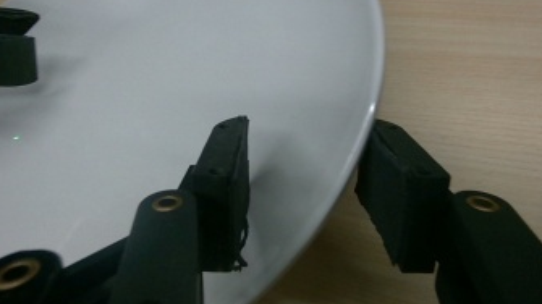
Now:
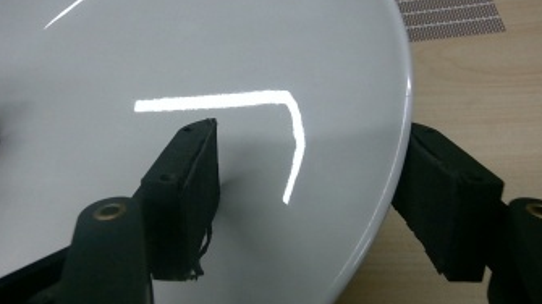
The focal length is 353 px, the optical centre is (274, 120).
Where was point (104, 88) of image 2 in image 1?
out of view
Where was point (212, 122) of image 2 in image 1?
on the gripper
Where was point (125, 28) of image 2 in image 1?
out of view
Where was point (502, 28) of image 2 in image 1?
out of view
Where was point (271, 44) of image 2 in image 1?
out of view
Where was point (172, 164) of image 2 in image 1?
on the gripper
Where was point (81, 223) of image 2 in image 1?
on the gripper
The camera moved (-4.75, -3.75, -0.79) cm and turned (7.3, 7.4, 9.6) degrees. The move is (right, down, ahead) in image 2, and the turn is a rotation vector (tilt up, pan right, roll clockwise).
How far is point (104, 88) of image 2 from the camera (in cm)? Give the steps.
Match in image 1: out of view, so can't triangulate
Depth by eye: about 14.0 cm
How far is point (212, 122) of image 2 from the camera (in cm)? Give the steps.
Match in image 1: it moves with the camera, so can't triangulate
Depth by eye: about 9.4 cm
